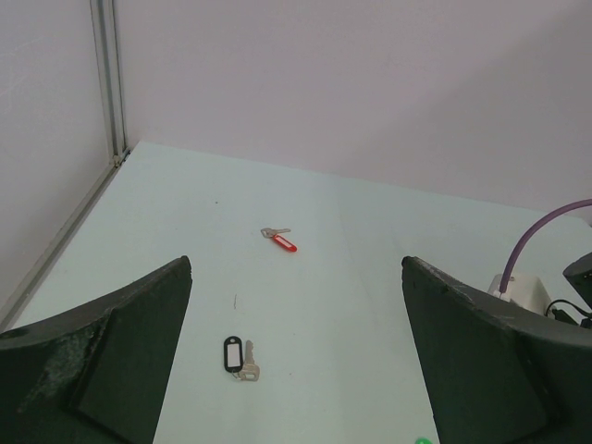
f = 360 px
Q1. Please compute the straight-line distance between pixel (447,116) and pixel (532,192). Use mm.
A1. Somewhere around 324 mm.

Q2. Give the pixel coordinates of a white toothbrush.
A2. I can't answer that: there isn't a white toothbrush in the photo.

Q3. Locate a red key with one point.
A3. (281,240)

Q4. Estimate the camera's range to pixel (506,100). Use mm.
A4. Pixel (506,100) sits about 715 mm away.

